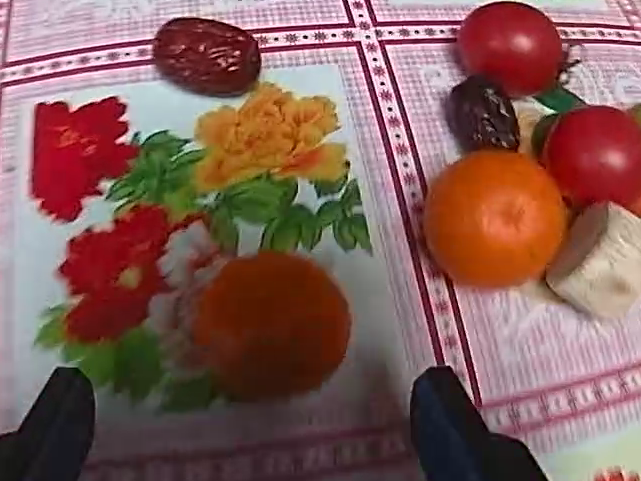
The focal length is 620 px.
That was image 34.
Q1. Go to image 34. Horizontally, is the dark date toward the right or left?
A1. left

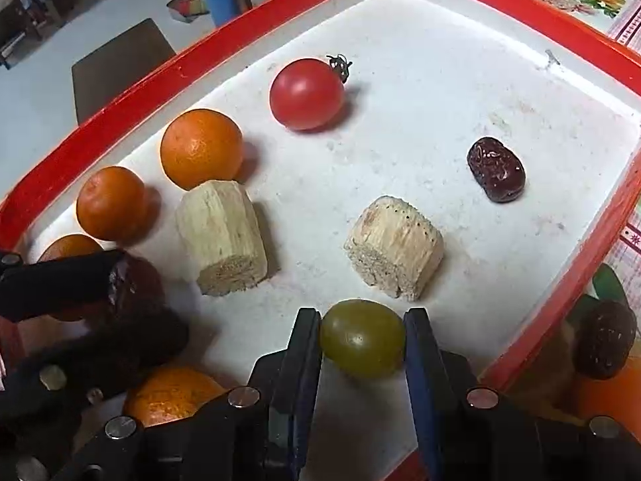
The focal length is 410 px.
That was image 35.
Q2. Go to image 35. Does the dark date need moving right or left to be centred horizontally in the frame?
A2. left

